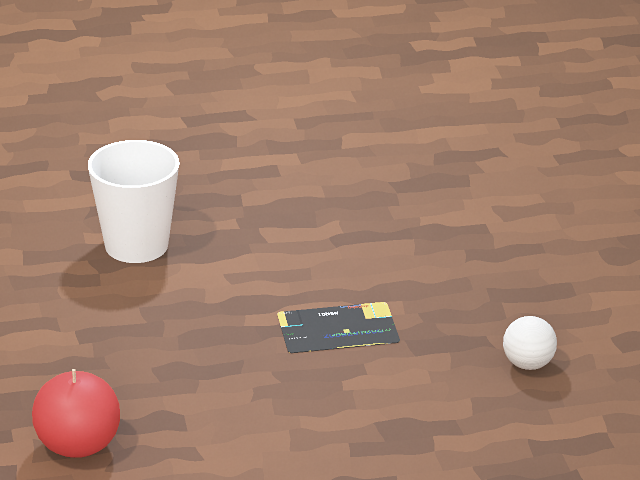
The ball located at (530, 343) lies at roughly 1.8 meters from the camera.
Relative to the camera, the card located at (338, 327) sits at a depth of 1.8 meters.
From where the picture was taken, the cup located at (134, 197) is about 1.9 meters away.
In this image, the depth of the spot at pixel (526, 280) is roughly 1.9 meters.
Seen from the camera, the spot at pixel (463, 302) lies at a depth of 1.9 meters.
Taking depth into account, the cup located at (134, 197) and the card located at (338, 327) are 0.2 meters apart.
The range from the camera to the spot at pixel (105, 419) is 1.7 meters.
